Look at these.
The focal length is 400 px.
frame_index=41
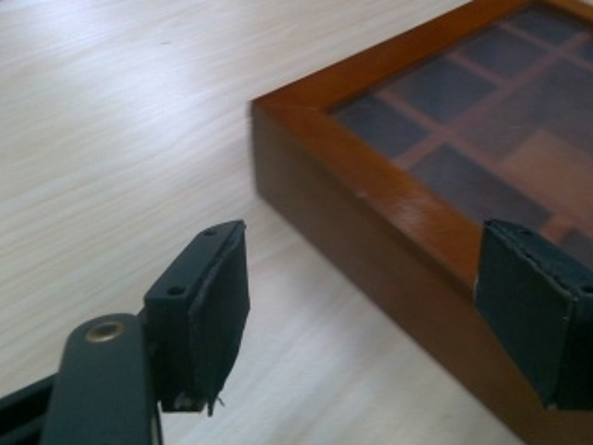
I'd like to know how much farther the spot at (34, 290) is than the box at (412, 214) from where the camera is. about 4.3 centimetres
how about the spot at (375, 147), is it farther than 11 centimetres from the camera yes
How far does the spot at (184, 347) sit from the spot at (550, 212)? about 16.4 centimetres
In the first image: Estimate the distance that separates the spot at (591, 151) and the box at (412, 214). about 11.5 centimetres
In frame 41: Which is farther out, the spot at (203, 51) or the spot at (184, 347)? the spot at (203, 51)
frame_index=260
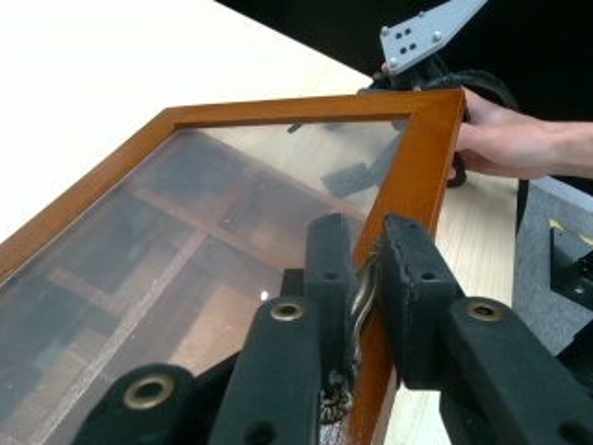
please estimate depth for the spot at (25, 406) about 16.9 centimetres
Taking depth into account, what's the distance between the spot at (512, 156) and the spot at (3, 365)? about 35.0 centimetres
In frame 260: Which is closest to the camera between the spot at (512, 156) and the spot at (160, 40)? the spot at (512, 156)
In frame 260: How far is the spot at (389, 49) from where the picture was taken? about 29.1 centimetres
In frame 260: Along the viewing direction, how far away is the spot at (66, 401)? about 16.9 centimetres
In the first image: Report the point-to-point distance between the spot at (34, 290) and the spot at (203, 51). about 21.6 centimetres
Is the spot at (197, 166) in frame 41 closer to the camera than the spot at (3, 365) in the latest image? no
